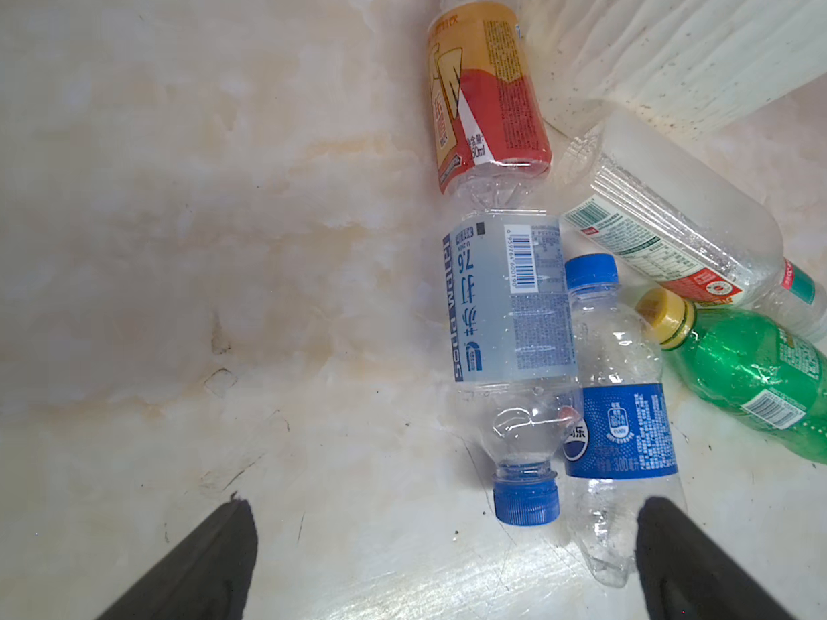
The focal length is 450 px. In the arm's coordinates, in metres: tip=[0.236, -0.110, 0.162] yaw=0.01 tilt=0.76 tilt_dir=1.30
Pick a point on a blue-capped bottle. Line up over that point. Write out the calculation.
Blue-capped bottle: at (509, 320)
Spot straight below the gripper: (366, 456)
Gap right in the picture ≈ 0.059 m
Gap up in the picture ≈ 0.060 m
Picture right, in the arm's axes = (cos(yaw), sin(yaw)) = (cos(0.01), sin(0.01)) = (1.000, 0.010)
Picture up, in the arm's axes = (-sin(yaw), cos(yaw)) = (-0.010, 1.000)
Move = gap right * picture right + gap up * picture up = 0.059 * (1.000, 0.010) + 0.060 * (-0.010, 1.000) = (0.058, 0.061) m
New position = tip + move = (0.236, -0.110) + (0.058, 0.061) = (0.294, -0.049) m
Length of the move = sqrt(0.058^2 + 0.061^2) = 0.084 m
Lined up before the move (within 0.02 m)? 0.084 >= 0.02, so no
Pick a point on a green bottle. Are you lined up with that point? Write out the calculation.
Green bottle: at (767, 383)
Spot straight below the gripper: (366, 456)
Gap right in the picture ≈ 0.211 m
Gap up in the picture ≈ 0.034 m
Picture right, in the arm's axes = (cos(yaw), sin(yaw)) = (cos(0.01), sin(0.01)) = (1.000, 0.010)
Picture up, in the arm's axes = (-sin(yaw), cos(yaw)) = (-0.010, 1.000)
Move = gap right * picture right + gap up * picture up = 0.211 * (1.000, 0.010) + 0.034 * (-0.010, 1.000) = (0.211, 0.036) m
New position = tip + move = (0.236, -0.110) + (0.211, 0.036) = (0.447, -0.074) m
Length of the move = sqrt(0.211^2 + 0.036^2) = 0.214 m
Lined up (within 0.02 m)? 0.214 >= 0.02, so no
